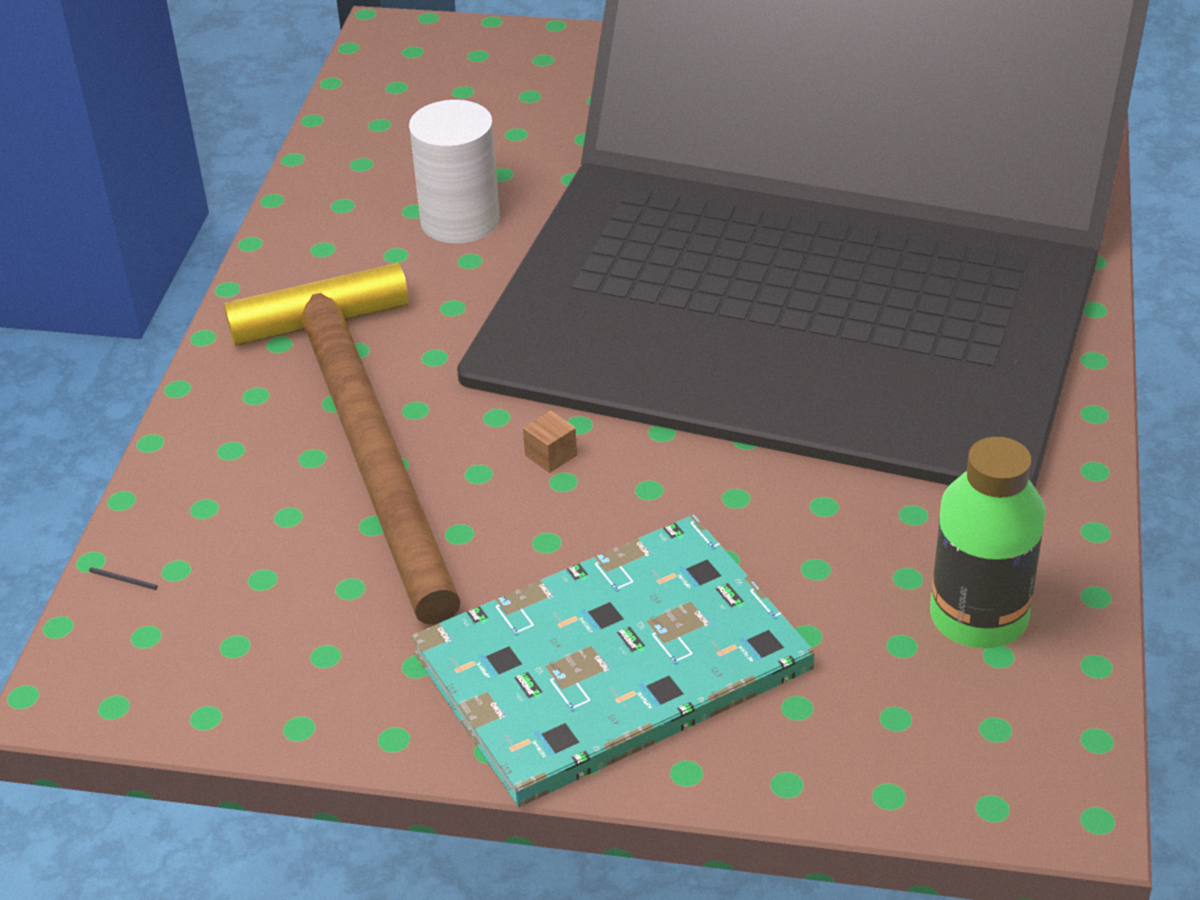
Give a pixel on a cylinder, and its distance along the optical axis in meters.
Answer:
[455, 170], 1.282 meters

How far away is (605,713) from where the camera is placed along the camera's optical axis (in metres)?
1.00

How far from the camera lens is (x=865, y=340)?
3.973 ft

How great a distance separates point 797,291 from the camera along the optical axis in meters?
1.25

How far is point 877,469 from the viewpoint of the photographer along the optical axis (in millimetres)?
1142

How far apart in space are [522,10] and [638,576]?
6.346 ft

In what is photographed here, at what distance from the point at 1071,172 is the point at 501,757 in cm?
55.1

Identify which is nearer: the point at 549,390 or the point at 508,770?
the point at 508,770

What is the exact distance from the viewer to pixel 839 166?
4.305 ft

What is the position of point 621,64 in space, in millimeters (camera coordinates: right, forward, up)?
(14, 1346, 256)

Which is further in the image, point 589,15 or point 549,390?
point 589,15

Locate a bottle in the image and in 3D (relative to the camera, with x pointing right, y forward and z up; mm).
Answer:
[988, 547], at (190, 995, -48)

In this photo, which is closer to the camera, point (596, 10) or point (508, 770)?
point (508, 770)

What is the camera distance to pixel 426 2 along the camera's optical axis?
8.783 feet

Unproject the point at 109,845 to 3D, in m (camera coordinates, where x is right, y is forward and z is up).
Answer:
(-0.438, 1.814, -0.353)

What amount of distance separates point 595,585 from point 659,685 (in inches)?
3.05

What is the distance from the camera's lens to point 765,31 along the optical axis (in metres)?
1.32

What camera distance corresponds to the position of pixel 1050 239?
127.9 cm

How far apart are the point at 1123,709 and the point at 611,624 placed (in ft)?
0.85
